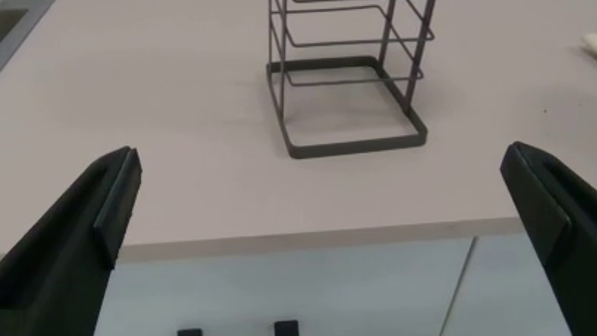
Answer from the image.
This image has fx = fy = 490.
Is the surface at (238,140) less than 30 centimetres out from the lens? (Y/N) N
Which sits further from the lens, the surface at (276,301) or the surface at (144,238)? surface at (276,301)
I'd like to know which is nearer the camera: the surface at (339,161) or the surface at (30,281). surface at (30,281)
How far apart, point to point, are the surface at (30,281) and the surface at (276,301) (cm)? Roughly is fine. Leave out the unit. 31
